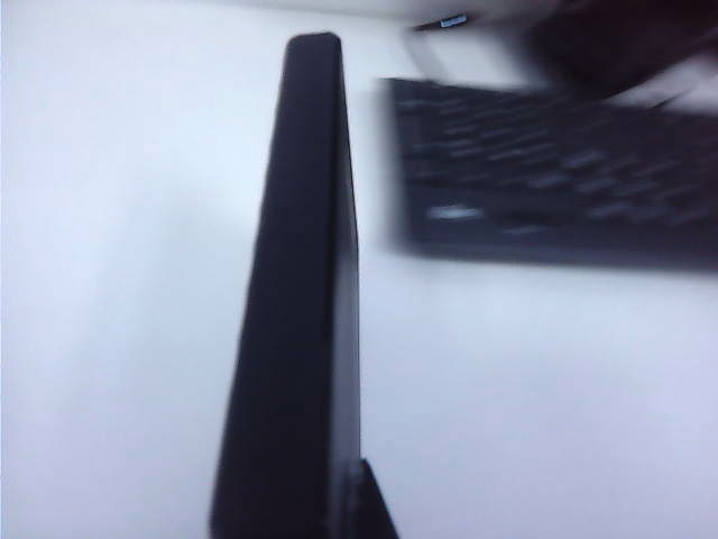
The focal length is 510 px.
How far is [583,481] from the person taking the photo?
16.7cm

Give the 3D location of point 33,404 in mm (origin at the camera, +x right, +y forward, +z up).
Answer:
(-104, 159, -42)

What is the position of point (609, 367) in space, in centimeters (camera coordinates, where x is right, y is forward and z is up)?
(9.4, 20.0, -3.8)

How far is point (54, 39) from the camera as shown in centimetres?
29.5

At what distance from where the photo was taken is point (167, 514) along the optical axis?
8.3 centimetres

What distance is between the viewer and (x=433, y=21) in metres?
0.41

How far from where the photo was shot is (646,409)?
18.9 centimetres

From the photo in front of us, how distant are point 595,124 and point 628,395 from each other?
0.17 m

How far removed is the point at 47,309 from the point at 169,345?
46mm

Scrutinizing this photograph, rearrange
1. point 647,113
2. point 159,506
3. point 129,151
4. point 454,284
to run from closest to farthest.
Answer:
point 159,506
point 454,284
point 129,151
point 647,113

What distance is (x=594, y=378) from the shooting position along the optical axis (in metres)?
0.20

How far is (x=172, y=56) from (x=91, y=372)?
21.2cm

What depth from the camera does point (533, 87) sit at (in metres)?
0.35

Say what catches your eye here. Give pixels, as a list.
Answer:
- drive [298, 304]

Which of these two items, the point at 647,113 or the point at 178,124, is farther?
the point at 647,113

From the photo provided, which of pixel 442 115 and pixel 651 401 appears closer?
pixel 651 401

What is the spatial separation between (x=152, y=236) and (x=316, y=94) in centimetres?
13.7

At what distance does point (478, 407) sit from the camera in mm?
180
